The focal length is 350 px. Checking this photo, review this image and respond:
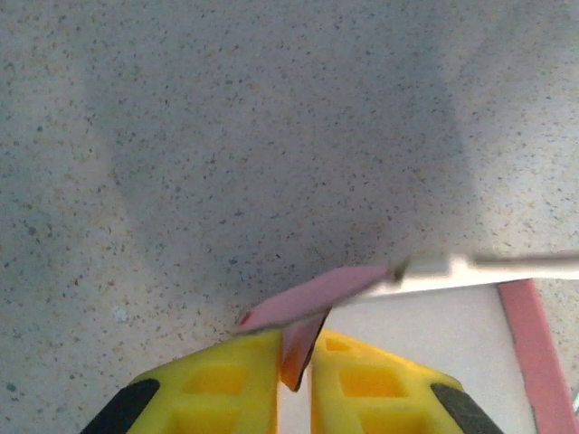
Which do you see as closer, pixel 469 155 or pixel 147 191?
pixel 147 191

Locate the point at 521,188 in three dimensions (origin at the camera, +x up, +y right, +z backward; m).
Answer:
(0.023, 0.188, -0.283)

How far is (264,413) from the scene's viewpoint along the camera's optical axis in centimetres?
6.0

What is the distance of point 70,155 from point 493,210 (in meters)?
0.302

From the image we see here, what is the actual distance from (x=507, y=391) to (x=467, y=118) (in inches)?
8.19

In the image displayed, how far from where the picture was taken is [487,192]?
27.5 centimetres

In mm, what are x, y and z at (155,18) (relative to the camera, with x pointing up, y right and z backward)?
(136, -93, -240)

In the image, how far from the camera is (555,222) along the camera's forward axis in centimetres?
28.5

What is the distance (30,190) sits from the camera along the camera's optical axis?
0.207 metres

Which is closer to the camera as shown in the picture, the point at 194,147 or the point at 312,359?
the point at 312,359

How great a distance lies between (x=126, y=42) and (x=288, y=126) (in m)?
0.121

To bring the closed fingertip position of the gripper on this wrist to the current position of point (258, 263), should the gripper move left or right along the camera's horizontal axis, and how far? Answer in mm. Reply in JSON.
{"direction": "left", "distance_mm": 21}

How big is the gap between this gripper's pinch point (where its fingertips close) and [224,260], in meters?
0.138

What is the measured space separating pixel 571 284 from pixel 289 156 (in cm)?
24.7

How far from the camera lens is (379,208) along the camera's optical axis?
0.253m

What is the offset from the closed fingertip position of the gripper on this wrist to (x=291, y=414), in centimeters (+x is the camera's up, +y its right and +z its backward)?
(-8.9, 0.0, -12.4)

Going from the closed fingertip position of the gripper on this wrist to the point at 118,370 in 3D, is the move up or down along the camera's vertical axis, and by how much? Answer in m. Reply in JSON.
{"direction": "down", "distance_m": 0.055}

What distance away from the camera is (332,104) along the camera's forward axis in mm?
259

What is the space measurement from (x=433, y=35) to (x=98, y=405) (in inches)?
13.98

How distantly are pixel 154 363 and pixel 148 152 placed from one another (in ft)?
0.426

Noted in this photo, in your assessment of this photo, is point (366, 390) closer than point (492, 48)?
Yes

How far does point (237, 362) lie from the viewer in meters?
0.071

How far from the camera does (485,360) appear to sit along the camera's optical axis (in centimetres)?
25.0

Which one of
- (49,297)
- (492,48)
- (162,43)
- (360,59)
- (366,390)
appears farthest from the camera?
(492,48)

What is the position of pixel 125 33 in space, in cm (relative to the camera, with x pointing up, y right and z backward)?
(12.3, -11.0, -23.4)

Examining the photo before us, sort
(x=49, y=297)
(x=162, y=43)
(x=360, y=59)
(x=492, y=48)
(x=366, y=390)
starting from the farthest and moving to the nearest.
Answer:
(x=492, y=48)
(x=360, y=59)
(x=162, y=43)
(x=49, y=297)
(x=366, y=390)

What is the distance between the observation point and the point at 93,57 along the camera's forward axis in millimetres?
227
